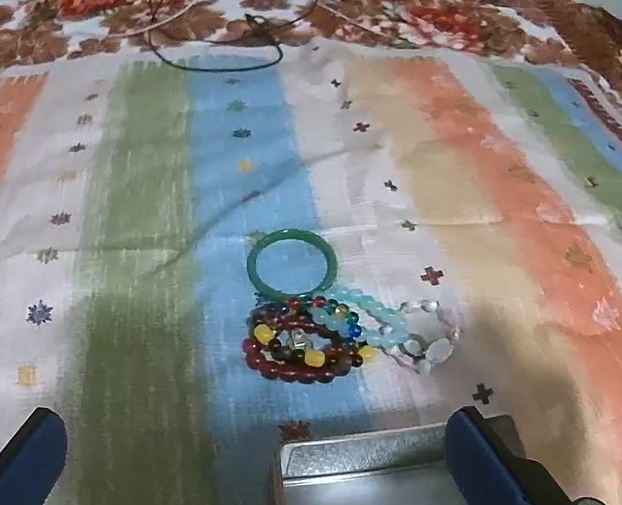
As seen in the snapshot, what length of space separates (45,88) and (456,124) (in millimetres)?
578

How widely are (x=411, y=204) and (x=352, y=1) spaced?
56.0 cm

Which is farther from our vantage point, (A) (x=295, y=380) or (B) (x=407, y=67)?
(B) (x=407, y=67)

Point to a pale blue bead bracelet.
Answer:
(367, 316)

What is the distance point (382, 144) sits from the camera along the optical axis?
0.52m

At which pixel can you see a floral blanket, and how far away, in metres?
[400,4], 0.822 metres

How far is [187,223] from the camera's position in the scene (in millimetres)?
412

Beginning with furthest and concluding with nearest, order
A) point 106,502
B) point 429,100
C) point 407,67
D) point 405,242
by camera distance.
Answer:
point 407,67 → point 429,100 → point 405,242 → point 106,502

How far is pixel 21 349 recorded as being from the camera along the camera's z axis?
0.30 meters

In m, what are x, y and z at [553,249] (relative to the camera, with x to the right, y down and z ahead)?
(0.256, -0.007, 0.444)

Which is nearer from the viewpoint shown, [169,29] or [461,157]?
[461,157]

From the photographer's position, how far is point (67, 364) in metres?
0.30

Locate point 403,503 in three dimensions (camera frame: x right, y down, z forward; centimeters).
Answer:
(6.2, 15.6, 25.9)

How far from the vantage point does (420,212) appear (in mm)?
450

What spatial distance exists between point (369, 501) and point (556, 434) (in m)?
0.16

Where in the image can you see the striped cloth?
(514, 209)

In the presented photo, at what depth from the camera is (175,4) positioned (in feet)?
2.49

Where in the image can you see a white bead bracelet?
(430, 335)

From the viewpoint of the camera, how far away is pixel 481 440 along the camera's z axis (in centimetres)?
9.5

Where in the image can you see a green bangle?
(292, 263)

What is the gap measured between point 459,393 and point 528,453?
7.1 centimetres

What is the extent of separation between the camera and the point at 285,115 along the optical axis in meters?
0.55
